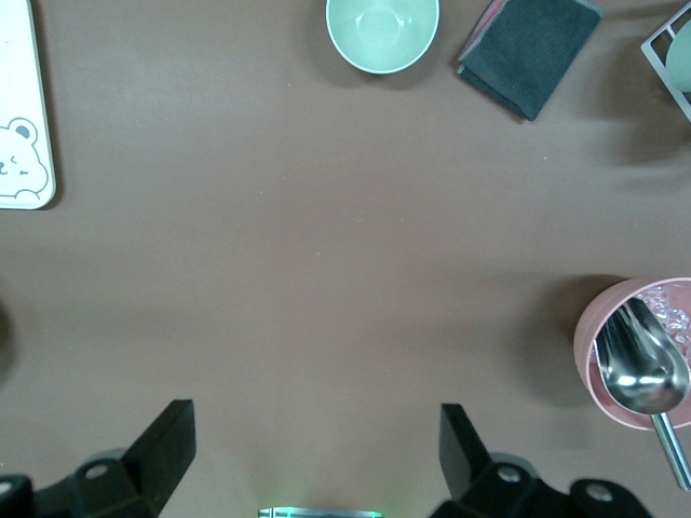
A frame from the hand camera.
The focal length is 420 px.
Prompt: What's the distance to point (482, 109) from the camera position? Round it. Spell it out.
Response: fifty-one centimetres

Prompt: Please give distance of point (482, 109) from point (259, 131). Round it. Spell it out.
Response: twenty-seven centimetres

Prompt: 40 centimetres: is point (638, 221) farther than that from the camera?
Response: yes

